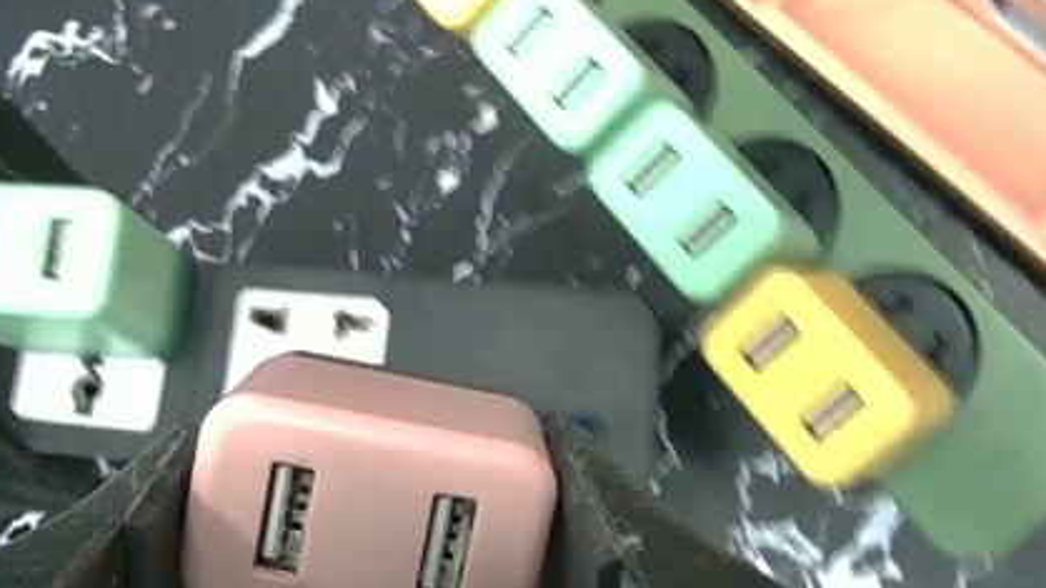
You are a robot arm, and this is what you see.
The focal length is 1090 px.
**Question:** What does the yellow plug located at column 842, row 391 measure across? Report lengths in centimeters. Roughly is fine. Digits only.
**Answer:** 4

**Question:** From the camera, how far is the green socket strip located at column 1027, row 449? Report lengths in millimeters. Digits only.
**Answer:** 231

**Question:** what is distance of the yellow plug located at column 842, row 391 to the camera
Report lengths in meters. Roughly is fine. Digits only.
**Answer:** 0.20

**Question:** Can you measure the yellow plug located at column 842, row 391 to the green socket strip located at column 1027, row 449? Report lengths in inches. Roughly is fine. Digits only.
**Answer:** 2

